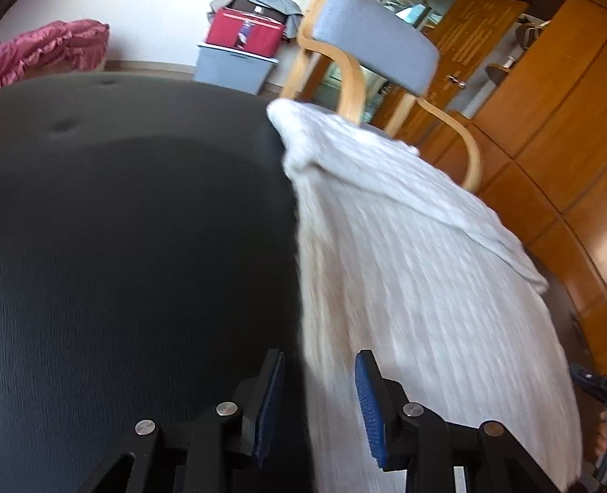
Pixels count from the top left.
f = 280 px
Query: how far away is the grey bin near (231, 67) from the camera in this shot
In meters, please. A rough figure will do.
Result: 1.54m
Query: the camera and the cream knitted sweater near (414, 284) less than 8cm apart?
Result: nope
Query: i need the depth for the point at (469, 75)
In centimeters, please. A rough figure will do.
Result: 142cm
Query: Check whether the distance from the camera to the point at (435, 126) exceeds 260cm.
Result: nope
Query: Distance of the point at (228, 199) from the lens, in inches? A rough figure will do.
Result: 7in
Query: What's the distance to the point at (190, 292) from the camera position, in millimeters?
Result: 122mm
